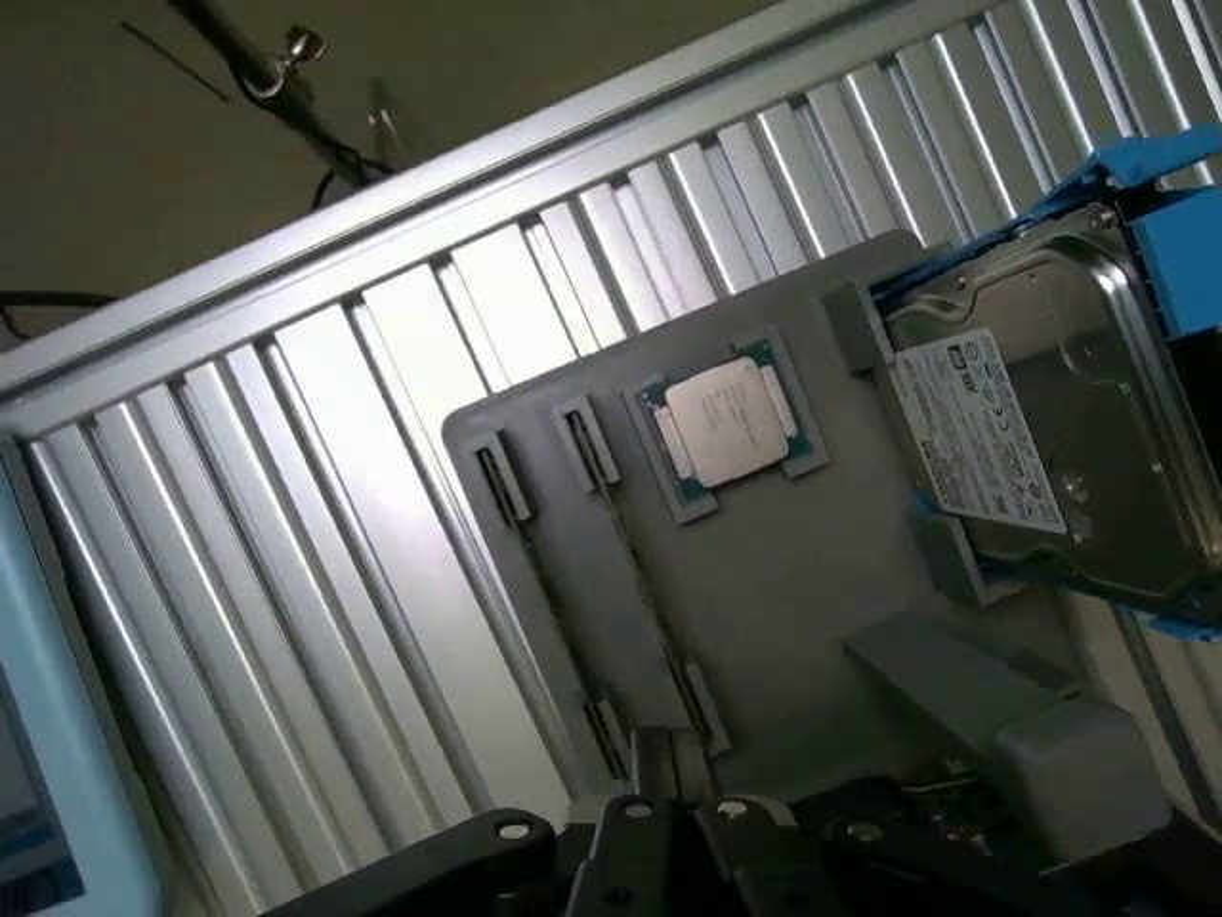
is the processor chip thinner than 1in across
No

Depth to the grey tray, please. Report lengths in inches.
Around 11.9in

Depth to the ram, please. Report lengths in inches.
Around 11.8in

